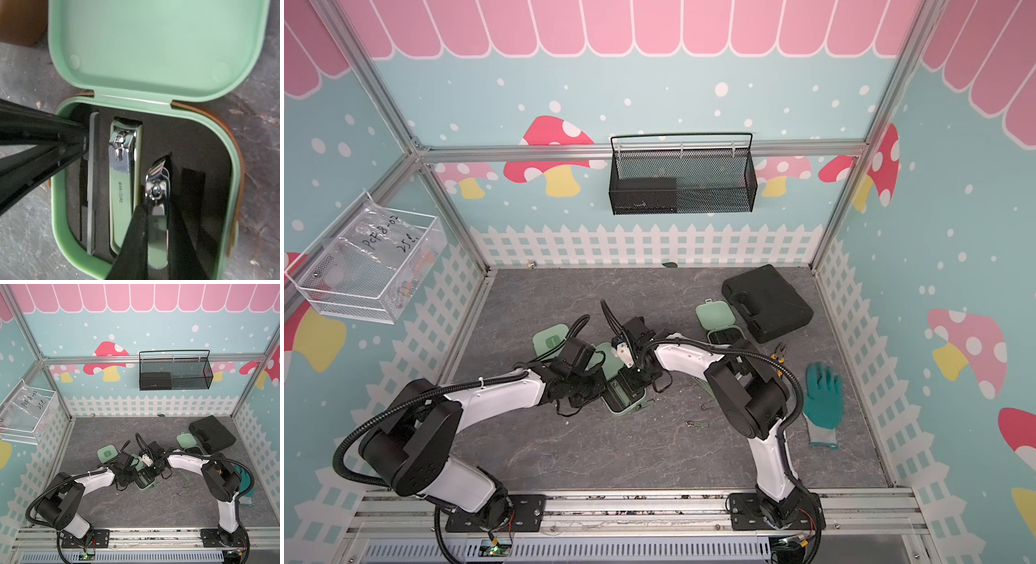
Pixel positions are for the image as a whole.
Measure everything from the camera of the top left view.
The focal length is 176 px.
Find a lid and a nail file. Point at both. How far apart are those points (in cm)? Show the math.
Lid: at (156, 20), depth ≈ 8.7 cm
Nail file: at (92, 183), depth ≈ 11.1 cm
Gap in the image plane ≈ 9.3 cm
Depth gap = 11.1 − 8.7 = 2.4 cm
Total distance = √(gap in the image plane² + depth gap²) = √(9.3² + 2.4²) = 9.6 cm
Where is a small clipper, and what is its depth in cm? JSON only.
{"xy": [157, 192], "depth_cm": 8.7}
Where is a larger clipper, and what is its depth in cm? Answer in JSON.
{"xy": [122, 172], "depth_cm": 9.9}
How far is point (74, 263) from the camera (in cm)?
11.6
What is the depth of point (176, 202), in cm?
9.9
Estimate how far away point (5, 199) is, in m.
0.080
